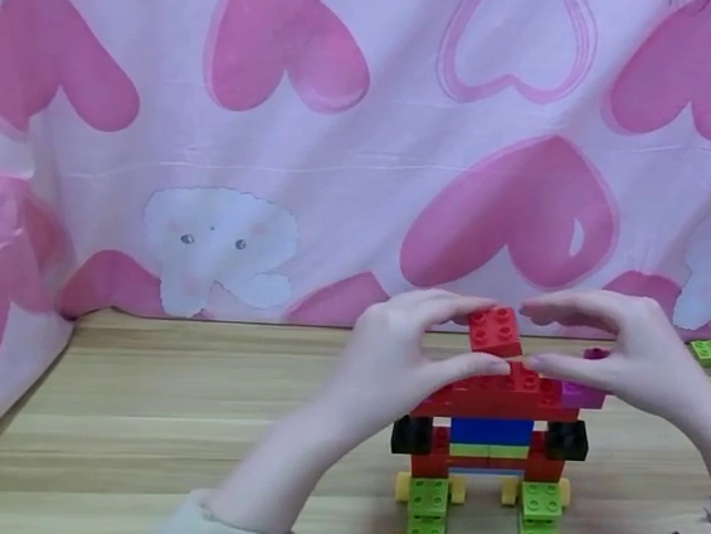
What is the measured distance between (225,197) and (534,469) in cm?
43.8

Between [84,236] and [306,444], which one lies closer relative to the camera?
[306,444]

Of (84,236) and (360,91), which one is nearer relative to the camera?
(360,91)

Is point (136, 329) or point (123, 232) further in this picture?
point (136, 329)

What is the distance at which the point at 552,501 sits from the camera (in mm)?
457

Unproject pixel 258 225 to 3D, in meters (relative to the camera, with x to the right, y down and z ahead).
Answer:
(-0.100, -0.050, 0.684)

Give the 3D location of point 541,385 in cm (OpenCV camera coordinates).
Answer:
(13.2, 9.5, 40.2)

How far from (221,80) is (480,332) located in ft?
1.255

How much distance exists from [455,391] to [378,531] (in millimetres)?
197

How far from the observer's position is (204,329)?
0.789m

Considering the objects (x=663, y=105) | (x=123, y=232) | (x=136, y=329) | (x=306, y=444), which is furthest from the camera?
(x=136, y=329)

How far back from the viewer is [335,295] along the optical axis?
2.389ft

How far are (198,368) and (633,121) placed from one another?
0.521m

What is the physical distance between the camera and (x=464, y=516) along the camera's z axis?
0.517 metres

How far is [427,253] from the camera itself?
2.180ft

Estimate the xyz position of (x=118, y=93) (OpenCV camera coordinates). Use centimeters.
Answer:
(-21.0, -17.7, 61.4)

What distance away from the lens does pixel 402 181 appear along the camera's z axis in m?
0.625

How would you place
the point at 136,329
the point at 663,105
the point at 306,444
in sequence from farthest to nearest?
the point at 136,329, the point at 663,105, the point at 306,444

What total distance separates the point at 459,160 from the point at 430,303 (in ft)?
0.928

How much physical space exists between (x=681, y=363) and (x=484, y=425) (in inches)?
6.69

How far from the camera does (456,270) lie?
67.4cm

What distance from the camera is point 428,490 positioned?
18.82 inches

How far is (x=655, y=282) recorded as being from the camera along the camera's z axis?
2.075ft
